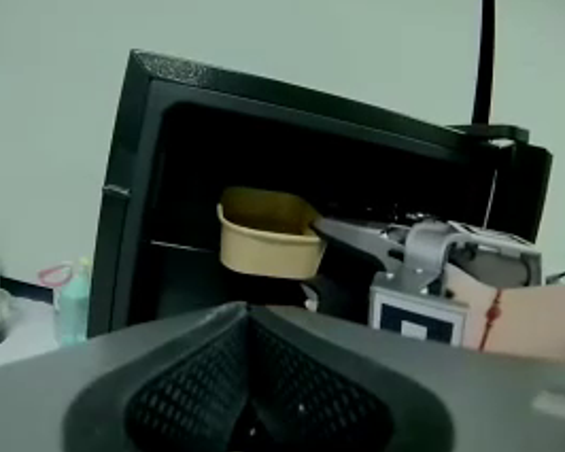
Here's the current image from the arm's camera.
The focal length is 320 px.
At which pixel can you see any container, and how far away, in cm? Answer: [270, 234], 31 cm
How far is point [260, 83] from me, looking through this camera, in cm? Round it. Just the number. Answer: 24
